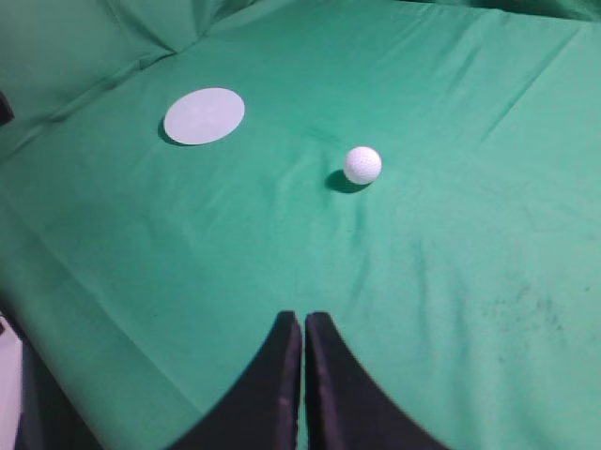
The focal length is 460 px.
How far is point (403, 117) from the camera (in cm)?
57.8
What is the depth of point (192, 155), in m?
0.628
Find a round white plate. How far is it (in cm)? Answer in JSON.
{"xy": [205, 114], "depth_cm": 68.4}
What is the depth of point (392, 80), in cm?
64.6
